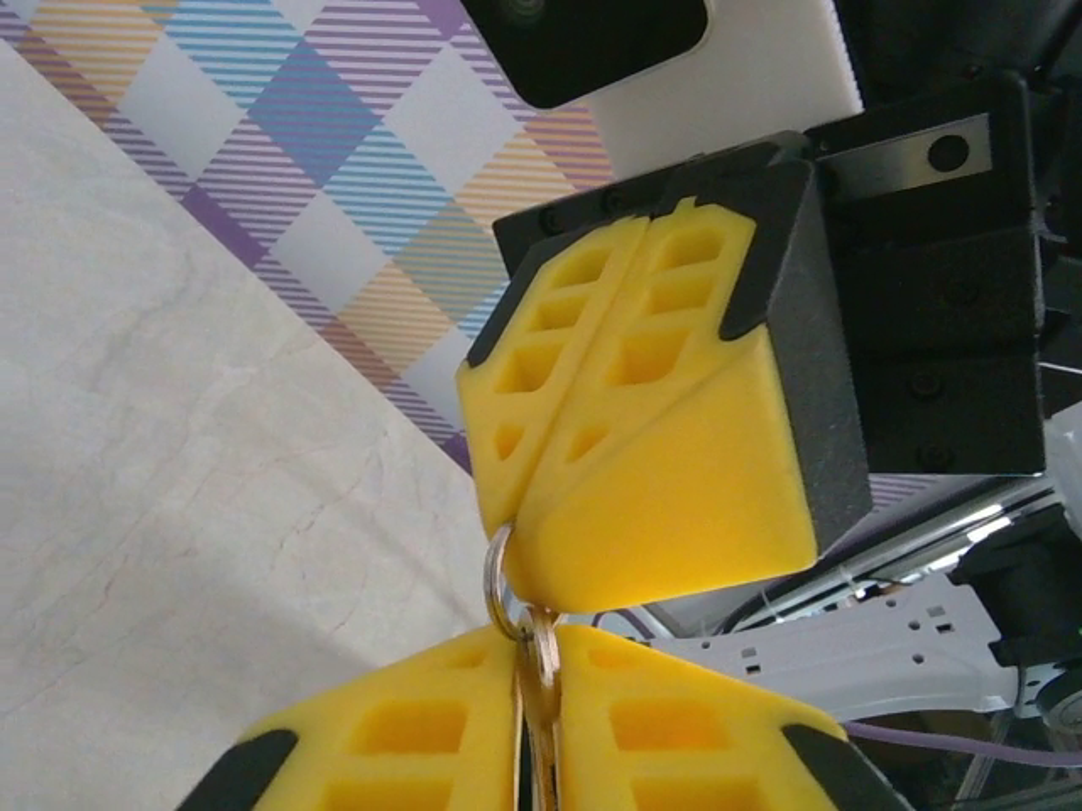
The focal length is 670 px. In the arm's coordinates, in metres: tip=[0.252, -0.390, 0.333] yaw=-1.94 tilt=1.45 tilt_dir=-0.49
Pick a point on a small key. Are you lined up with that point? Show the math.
Small key: at (538, 658)
Going straight down, the gripper lands at: (536, 658)
Error right in the image ≈ -0.010 m
Error up in the image ≈ -0.009 m
Image right, in the arm's axes = (cos(yaw), sin(yaw)) = (cos(-1.94), sin(-1.94)) = (-0.361, -0.933)
Image up, in the arm's axes = (-sin(yaw), cos(yaw)) = (0.933, -0.361)
Move = error right × image right + error up × image up = -0.010 × (-0.361, -0.933) + (-0.009) × (0.933, -0.361) = (-0.005, 0.013) m
Goal = tip + move = (0.252, -0.390) + (-0.005, 0.013) = (0.247, -0.377) m
Length of the move = √((-0.005)² + 0.013²) = 0.014 m
Lined up (within 0.02 m)? 0.014 < 0.02, so yes
